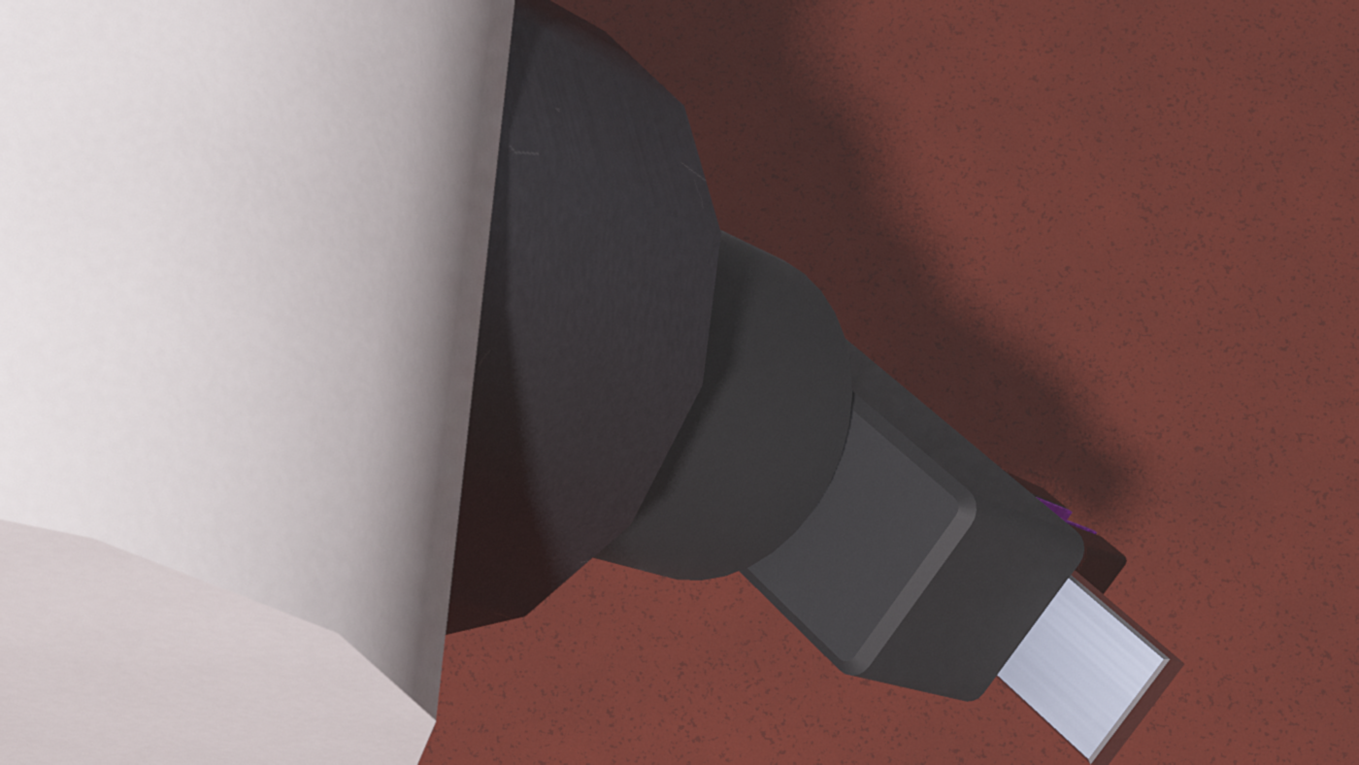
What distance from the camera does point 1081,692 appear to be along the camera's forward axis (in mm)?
298

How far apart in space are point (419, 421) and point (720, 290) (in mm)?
90

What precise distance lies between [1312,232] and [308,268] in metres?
0.510

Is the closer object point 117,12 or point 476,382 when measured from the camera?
point 117,12

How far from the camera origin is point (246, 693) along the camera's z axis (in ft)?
0.586

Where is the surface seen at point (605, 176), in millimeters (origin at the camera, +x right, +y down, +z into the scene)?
(-8, -22, 224)

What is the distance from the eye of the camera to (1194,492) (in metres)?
0.595

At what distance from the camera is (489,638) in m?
0.576

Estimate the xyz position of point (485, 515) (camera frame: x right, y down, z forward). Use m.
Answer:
(-0.020, 0.014, 0.225)

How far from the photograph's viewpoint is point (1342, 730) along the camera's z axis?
0.566 metres

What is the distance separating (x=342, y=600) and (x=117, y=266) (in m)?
0.030

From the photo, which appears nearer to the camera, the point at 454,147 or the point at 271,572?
the point at 271,572

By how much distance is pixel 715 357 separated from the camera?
0.263 metres

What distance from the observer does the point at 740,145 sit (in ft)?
2.108

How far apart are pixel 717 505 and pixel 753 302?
2.6cm

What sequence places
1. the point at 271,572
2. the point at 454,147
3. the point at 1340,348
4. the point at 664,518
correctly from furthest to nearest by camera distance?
1. the point at 1340,348
2. the point at 664,518
3. the point at 454,147
4. the point at 271,572

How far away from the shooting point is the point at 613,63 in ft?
0.788

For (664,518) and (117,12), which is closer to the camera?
(117,12)

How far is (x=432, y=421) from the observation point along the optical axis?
0.609 ft

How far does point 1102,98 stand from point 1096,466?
0.399 feet

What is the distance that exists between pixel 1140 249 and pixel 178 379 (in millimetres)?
503

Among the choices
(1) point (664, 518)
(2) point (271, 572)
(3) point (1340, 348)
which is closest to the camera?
(2) point (271, 572)

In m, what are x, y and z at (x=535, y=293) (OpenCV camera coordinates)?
(-0.014, -0.009, 0.215)
